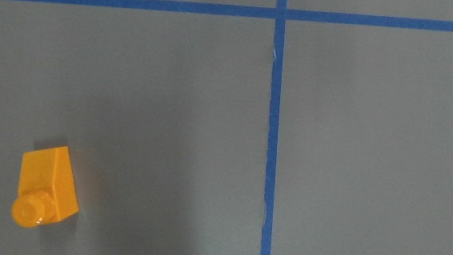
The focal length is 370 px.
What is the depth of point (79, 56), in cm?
34.8
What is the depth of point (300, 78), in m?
0.358
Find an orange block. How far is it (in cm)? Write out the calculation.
Location: (46, 200)
Edges: (34, 150), (47, 223)
Apparent size = √((47 − 34)² + (223 − 150)²) = 74 px
Actual size ≈ 6.7 cm
Depth = focal length × actual size / apparent size = 370 × 6.7 / 74 = 33.5 cm
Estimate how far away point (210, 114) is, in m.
0.355
